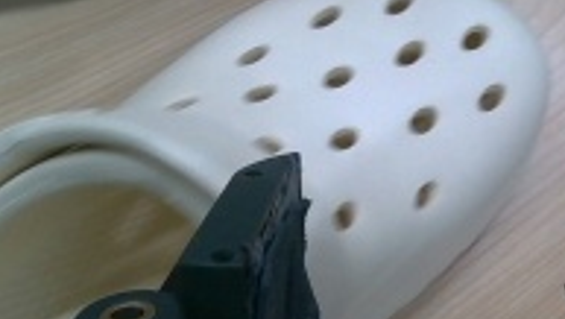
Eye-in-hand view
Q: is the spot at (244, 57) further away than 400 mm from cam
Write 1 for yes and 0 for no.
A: 0
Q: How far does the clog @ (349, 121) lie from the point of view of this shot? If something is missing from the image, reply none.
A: Around 163 mm
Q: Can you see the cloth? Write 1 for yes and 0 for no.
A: 0
